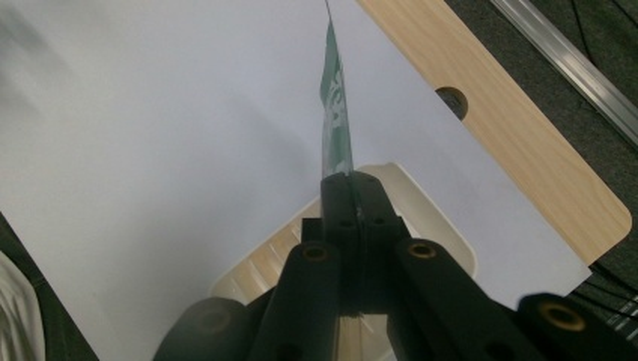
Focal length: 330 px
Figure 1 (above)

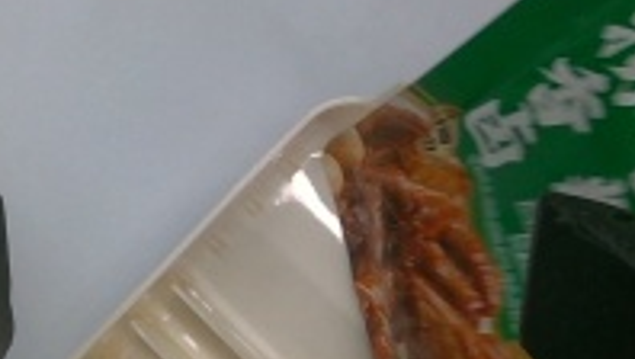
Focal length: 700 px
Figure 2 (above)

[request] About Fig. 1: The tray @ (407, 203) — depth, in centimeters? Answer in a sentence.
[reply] The tray @ (407, 203) sits 32.3 cm from the camera.
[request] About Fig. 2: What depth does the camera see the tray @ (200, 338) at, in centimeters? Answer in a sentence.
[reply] The camera is separated from the tray @ (200, 338) by 32.0 cm.
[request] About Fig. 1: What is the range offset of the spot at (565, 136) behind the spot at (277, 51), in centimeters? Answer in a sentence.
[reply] Along the optical axis, the spot at (565, 136) is offset behind the spot at (277, 51) by 65.6 cm.
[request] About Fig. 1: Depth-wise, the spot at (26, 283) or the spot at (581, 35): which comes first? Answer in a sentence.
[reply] In the comparison between the spot at (26, 283) and the spot at (581, 35), the closer to the camera is the spot at (26, 283).
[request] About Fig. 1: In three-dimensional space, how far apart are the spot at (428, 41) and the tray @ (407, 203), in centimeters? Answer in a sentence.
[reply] A string stretched from the spot at (428, 41) to the tray @ (407, 203) would measure 22.2 cm.
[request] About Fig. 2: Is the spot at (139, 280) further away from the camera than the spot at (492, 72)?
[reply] Yep
